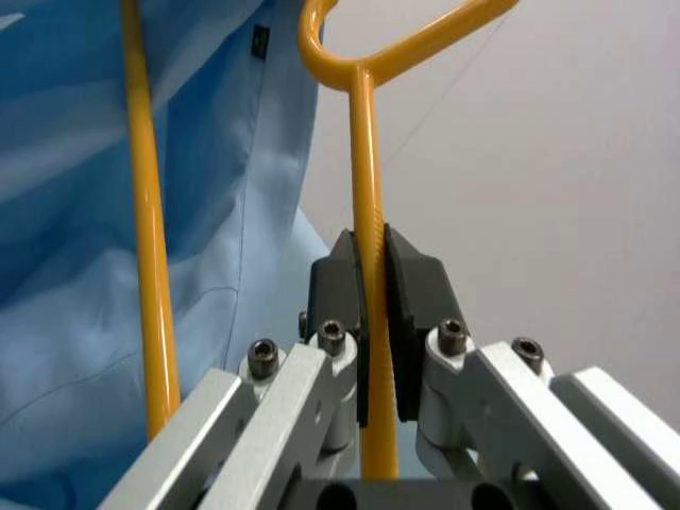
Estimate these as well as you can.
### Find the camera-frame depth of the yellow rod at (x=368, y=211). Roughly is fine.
The yellow rod at (x=368, y=211) sits about 0.14 m away.

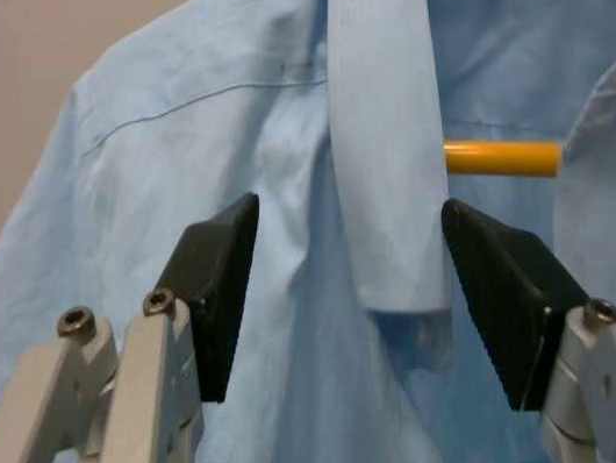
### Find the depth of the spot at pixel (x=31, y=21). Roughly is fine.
The spot at pixel (x=31, y=21) sits about 0.43 m away.

